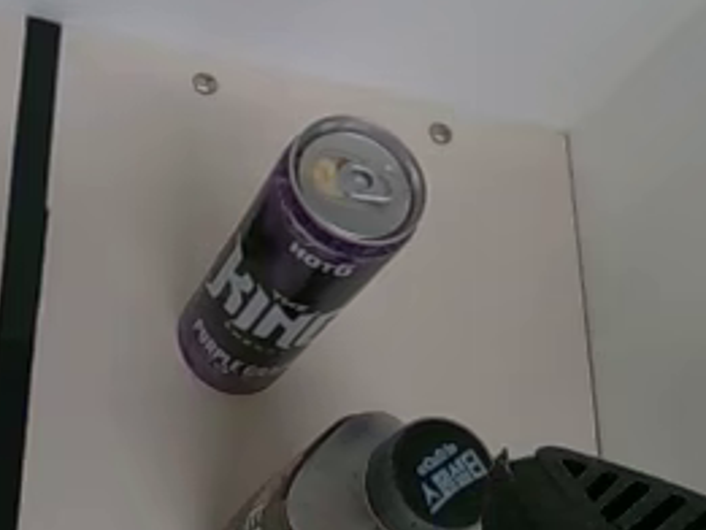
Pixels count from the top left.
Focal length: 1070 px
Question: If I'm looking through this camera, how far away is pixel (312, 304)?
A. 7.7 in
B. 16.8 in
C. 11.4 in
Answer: B.

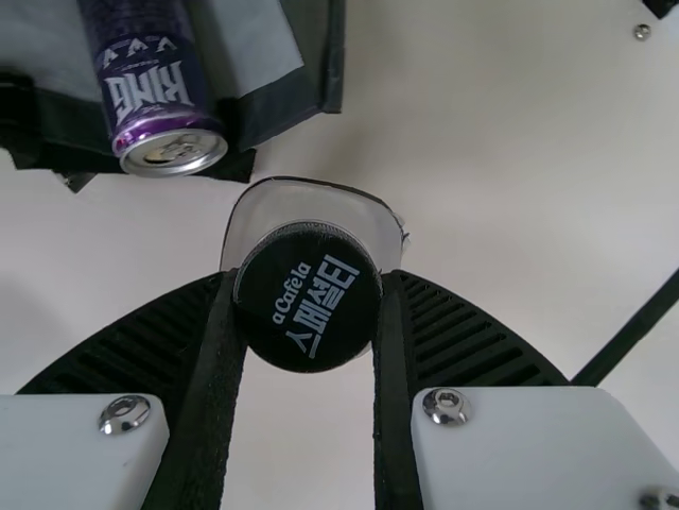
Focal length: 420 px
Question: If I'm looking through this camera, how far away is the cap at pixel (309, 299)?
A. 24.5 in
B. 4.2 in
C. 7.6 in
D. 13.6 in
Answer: B.

